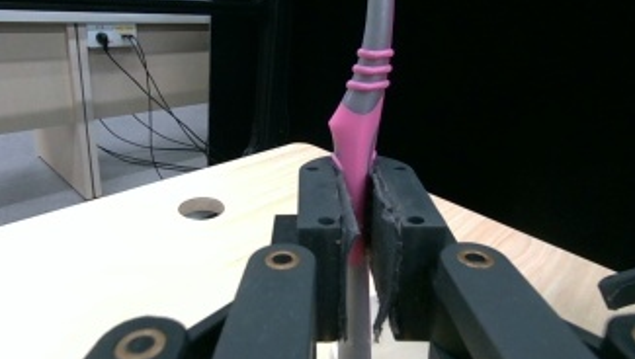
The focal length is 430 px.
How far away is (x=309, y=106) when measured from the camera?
1.279 metres

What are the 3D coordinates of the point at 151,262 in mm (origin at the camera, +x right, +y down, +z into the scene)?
(-145, 72, 374)

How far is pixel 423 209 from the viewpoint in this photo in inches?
3.23

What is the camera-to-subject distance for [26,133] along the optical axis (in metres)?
2.135

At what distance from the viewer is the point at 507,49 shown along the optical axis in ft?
2.627

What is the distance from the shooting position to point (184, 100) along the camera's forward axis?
1756 mm

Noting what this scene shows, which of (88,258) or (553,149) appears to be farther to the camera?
(553,149)

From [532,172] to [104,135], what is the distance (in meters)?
1.738

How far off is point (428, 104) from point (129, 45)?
112.0 centimetres

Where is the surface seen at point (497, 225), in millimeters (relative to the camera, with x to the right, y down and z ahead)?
(211, 54, 498)

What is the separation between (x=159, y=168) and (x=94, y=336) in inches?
65.51

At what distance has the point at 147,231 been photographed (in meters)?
0.415

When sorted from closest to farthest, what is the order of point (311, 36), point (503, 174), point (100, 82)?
point (503, 174) → point (311, 36) → point (100, 82)

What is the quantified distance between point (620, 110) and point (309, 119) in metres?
0.797

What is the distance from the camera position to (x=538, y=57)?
76.9cm

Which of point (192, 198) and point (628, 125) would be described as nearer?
point (192, 198)

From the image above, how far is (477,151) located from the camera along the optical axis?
884mm

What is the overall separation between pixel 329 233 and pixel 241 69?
136.0cm

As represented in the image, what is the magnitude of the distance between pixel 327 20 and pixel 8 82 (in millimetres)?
1011

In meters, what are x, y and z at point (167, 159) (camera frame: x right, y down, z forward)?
(-0.689, -0.095, 1.941)

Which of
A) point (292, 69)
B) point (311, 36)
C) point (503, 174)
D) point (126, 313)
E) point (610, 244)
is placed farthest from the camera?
point (292, 69)

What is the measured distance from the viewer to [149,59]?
5.181 ft
